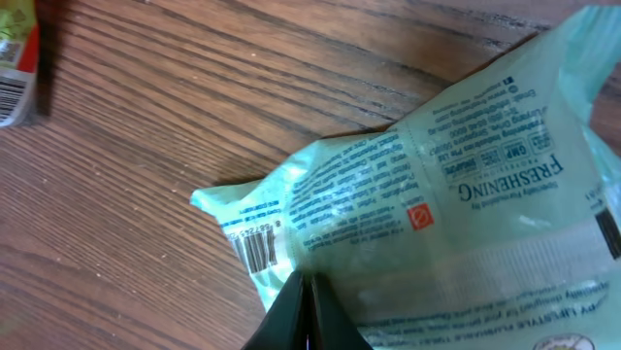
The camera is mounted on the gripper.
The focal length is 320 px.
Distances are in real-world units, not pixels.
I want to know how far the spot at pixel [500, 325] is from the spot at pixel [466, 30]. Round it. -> 8 centimetres
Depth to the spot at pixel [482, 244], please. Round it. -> 7 centimetres
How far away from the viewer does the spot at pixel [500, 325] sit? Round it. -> 7 centimetres
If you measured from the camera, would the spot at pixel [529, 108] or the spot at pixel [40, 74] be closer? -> The spot at pixel [529, 108]
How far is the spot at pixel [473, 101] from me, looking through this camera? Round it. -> 8 centimetres
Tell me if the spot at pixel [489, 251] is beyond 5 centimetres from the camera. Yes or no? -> Yes
